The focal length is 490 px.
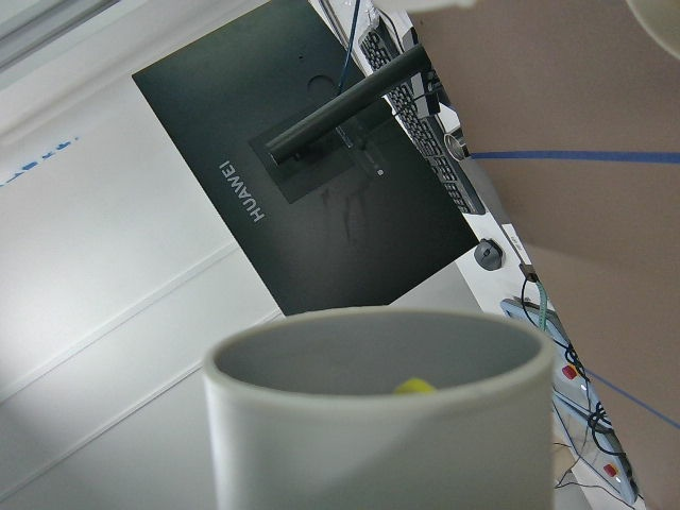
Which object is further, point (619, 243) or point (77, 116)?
point (77, 116)

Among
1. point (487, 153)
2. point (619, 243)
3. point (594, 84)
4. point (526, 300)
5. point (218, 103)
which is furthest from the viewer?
point (526, 300)

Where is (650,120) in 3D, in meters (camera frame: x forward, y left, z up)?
(0.375, -0.237, 0.102)

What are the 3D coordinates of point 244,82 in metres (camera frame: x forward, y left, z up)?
(0.788, 0.154, 0.274)

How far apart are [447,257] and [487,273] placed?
55.8 centimetres

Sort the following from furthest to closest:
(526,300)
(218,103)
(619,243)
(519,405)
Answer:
1. (526,300)
2. (218,103)
3. (619,243)
4. (519,405)

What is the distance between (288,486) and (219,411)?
0.064 ft

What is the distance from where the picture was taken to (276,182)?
75.6 cm

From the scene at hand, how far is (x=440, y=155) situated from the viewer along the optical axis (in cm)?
102.1

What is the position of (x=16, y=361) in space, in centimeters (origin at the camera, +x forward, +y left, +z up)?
(231.7, 153.7, -51.3)

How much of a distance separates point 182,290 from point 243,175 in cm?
185.1

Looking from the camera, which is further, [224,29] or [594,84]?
[224,29]

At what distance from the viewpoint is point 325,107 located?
69.1 cm

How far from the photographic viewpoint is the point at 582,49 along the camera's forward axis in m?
0.39

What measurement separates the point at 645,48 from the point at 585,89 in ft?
0.25

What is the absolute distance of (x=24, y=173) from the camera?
220.0 centimetres

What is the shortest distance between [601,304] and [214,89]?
643 mm

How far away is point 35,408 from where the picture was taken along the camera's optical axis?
2.36m

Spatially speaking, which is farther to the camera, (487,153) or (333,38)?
(333,38)

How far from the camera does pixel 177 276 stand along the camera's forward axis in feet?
8.04

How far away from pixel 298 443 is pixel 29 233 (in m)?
2.58

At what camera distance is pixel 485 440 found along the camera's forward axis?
0.09 m

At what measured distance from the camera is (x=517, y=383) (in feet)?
0.30
